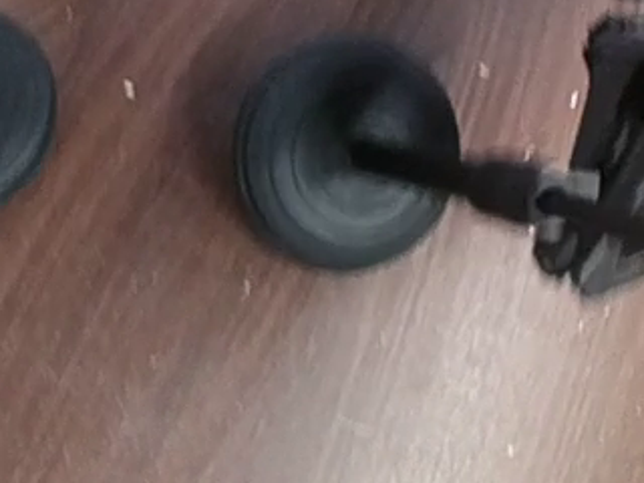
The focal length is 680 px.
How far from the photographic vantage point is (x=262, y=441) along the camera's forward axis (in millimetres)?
297

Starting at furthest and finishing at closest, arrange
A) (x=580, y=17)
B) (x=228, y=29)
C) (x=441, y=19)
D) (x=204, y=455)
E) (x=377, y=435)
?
(x=580, y=17)
(x=441, y=19)
(x=228, y=29)
(x=377, y=435)
(x=204, y=455)

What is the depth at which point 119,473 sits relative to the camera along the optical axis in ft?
0.896

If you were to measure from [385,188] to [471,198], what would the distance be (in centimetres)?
8.9

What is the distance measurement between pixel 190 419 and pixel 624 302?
26.4 centimetres

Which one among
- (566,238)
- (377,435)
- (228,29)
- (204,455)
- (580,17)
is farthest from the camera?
(580,17)

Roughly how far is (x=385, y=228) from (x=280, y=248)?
5.1 centimetres

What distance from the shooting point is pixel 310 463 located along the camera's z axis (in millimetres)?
301

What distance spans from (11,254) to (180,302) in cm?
8.0

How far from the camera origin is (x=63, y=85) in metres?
0.308

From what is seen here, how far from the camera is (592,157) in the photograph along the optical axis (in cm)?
20.4

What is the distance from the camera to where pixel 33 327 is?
277 mm

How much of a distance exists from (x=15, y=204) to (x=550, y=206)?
228 mm

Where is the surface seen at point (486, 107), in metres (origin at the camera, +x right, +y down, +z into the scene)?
(0.096, -0.078, 0.384)

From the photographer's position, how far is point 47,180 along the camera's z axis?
29.5 cm

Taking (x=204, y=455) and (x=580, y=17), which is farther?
(x=580, y=17)

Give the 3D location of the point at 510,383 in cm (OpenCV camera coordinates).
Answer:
(10.0, 7.5, 34.5)

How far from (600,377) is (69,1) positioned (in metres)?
0.358

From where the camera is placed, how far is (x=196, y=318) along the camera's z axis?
301 mm

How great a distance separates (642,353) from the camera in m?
0.380

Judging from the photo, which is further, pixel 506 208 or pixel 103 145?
pixel 103 145

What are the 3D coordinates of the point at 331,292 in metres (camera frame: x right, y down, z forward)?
(0.004, 0.025, 0.325)
